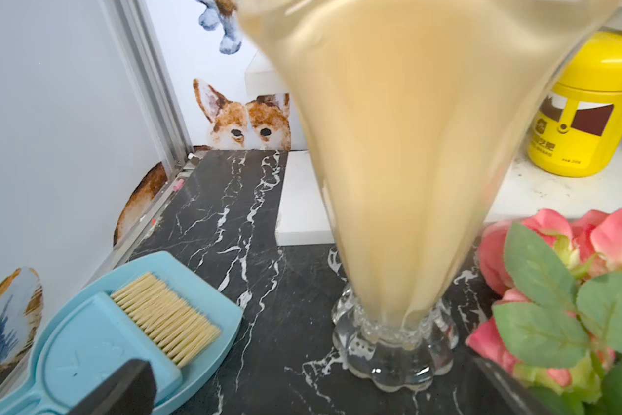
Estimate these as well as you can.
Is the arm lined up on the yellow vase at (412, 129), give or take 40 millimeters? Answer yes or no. no
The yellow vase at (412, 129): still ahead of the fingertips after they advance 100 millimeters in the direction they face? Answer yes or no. no
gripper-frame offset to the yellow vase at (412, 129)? 33 millimeters right, 55 millimeters up and 43 millimeters forward
